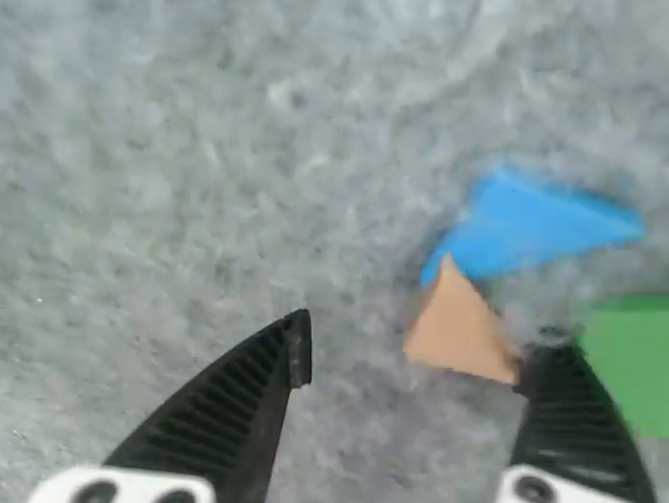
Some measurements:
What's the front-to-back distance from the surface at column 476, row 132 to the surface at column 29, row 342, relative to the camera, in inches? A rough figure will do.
2

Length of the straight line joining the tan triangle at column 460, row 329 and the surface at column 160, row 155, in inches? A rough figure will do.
3

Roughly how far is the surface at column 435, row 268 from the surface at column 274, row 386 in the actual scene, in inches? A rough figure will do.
2

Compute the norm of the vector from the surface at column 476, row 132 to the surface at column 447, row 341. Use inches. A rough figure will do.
2

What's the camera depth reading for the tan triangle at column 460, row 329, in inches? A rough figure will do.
5

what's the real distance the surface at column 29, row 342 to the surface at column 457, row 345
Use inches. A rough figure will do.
5

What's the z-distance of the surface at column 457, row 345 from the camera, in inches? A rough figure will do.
5

